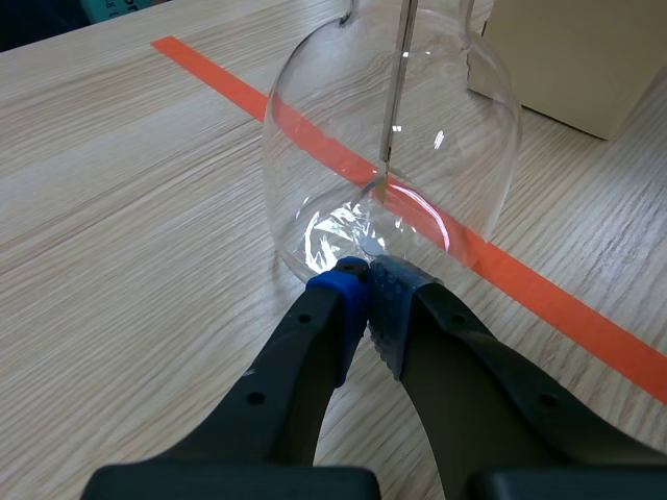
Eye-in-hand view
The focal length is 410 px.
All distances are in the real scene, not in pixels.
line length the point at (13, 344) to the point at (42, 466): 5.4 cm.
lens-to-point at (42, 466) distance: 13.7 cm.
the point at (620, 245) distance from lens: 19.6 cm.
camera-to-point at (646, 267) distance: 18.8 cm.
